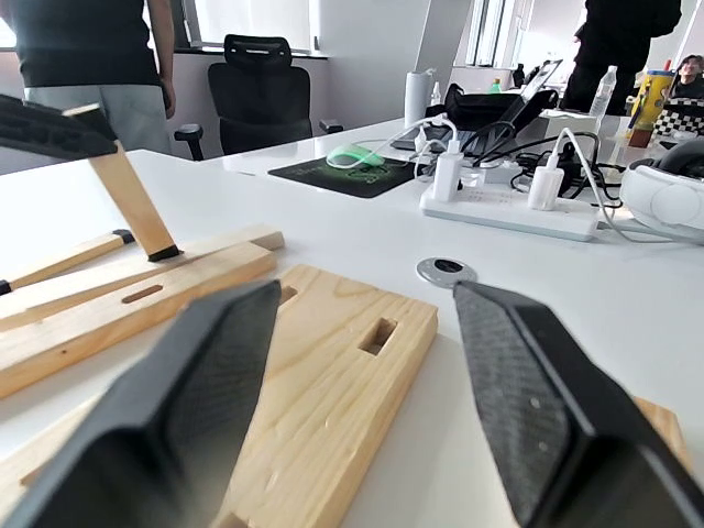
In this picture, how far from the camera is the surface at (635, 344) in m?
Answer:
0.249
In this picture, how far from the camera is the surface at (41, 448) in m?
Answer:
0.146
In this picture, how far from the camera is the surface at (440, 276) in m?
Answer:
0.321
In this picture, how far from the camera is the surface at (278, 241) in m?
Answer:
0.371
